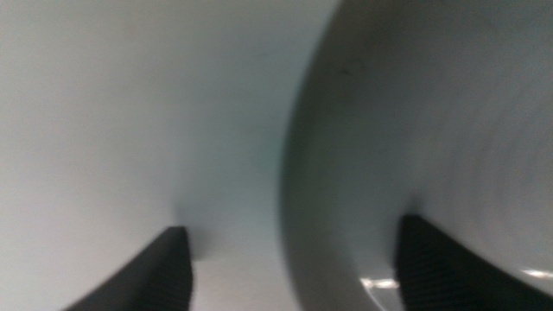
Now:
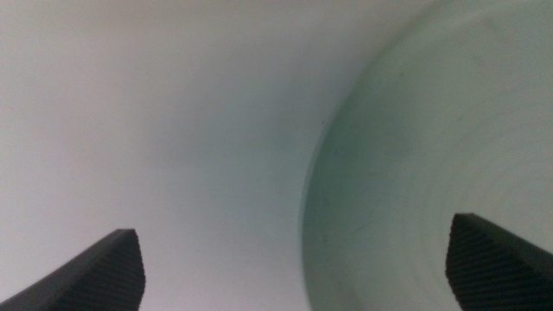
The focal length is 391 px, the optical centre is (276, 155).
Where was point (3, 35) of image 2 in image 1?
out of view
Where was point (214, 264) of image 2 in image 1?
out of view
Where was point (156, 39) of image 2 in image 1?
out of view
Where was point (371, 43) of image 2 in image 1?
out of view
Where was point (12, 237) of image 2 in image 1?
out of view
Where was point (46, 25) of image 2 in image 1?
out of view
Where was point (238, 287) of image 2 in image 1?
out of view
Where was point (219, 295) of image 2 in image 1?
out of view
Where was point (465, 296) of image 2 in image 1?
on the gripper
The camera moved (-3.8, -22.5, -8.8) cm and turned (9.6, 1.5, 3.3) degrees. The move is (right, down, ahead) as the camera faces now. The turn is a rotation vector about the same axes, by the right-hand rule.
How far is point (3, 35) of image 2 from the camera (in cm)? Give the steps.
Match in image 1: out of view, so can't triangulate
Depth by eye ≈ 13.6 cm
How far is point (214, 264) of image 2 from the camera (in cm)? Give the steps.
Match in image 1: out of view, so can't triangulate
Depth by eye ≈ 15.2 cm
